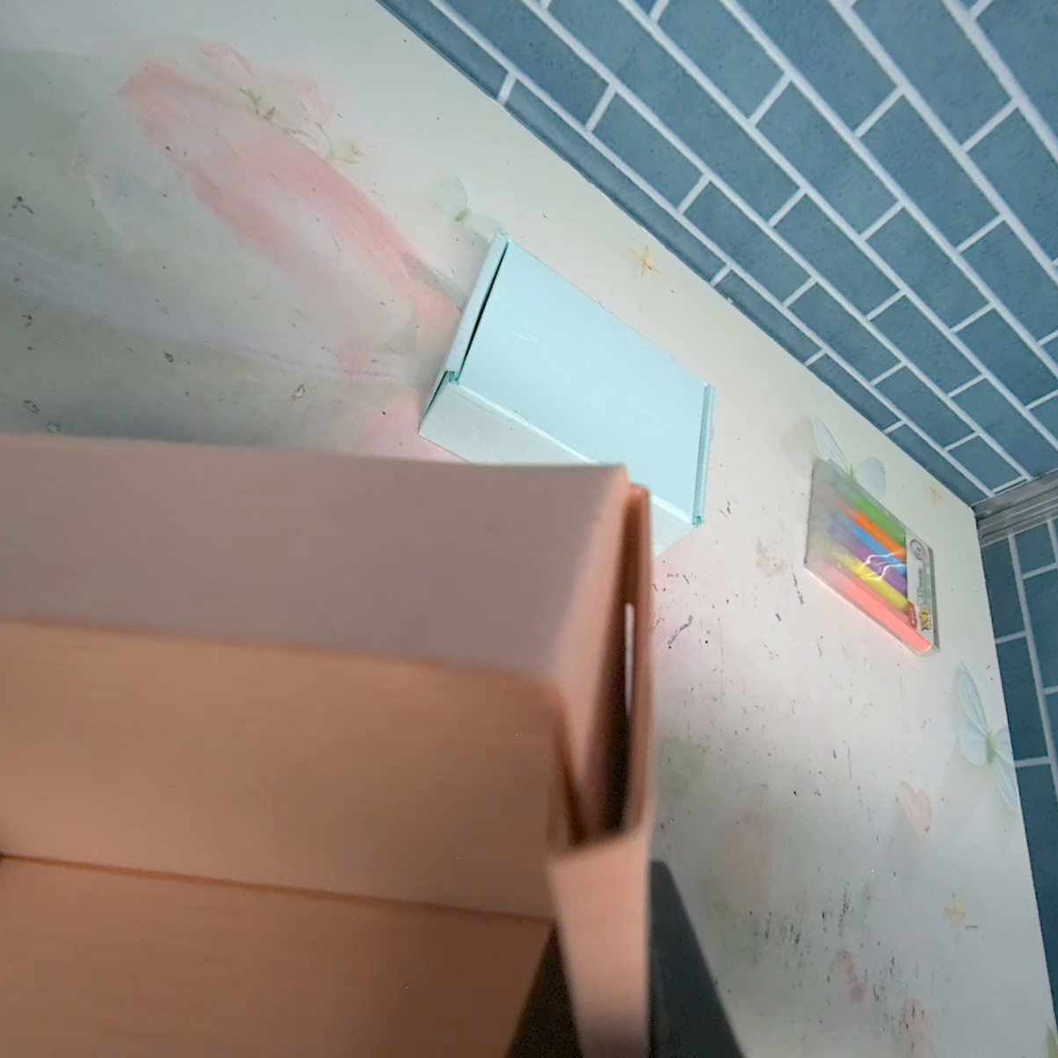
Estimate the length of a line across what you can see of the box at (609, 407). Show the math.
Real span ≈ 15.6 cm
Edges: (457, 334), (707, 455)
Apparent span = √((707 - 457)² + (455 - 334)²) = 278 px
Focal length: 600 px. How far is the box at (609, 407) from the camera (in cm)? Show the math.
Distance from the camera = focal length · real span / apparent span = 600 · 15.6 / 278 = 33.7 cm
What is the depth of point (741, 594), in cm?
40.0
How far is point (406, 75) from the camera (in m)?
0.386
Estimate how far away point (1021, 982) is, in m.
0.431
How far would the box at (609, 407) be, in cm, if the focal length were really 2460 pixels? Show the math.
Distance from the camera = focal length · real span / apparent span = 2460 · 15.6 / 278 = 138.0 cm
